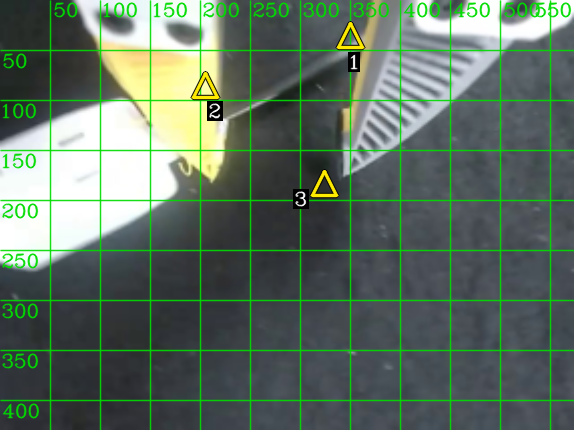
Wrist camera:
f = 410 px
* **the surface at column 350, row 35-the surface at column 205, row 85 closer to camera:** the surface at column 205, row 85
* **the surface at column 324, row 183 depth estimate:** 13 cm
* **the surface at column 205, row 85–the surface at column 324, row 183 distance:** 5 cm
